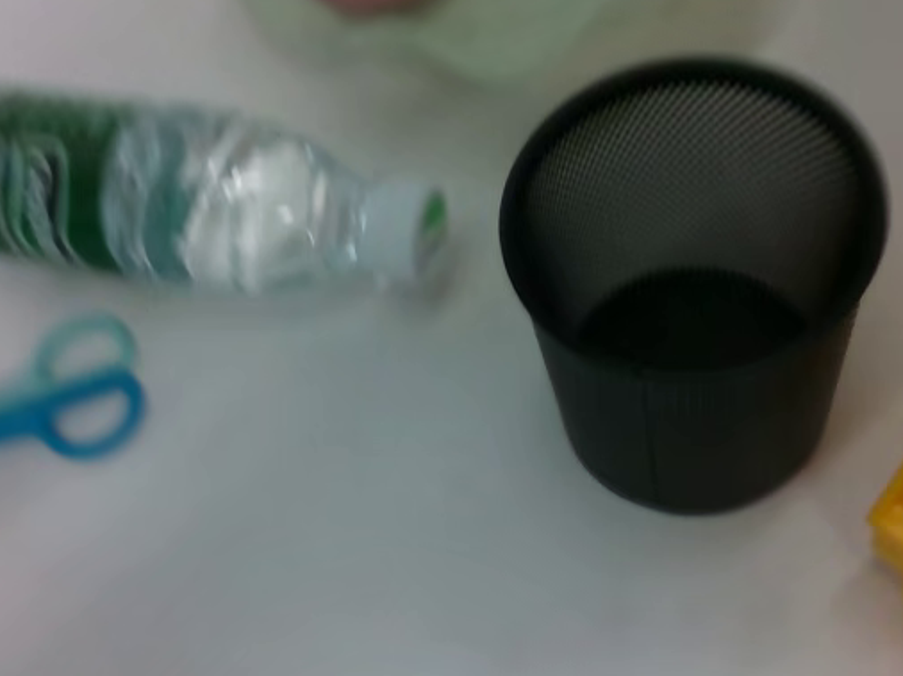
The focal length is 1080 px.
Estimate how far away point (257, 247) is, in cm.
33.2
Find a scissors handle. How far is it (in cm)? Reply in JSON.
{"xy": [36, 418], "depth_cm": 35.6}
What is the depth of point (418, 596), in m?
0.315
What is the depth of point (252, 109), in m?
0.402
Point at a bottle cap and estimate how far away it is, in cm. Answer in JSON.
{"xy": [402, 241], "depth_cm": 32.0}
